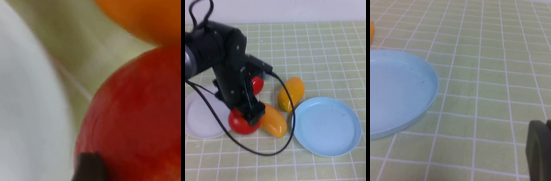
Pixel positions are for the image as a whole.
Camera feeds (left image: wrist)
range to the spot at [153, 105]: 10.4 cm
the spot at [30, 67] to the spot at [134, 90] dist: 8.9 cm
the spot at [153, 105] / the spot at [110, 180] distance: 2.4 cm
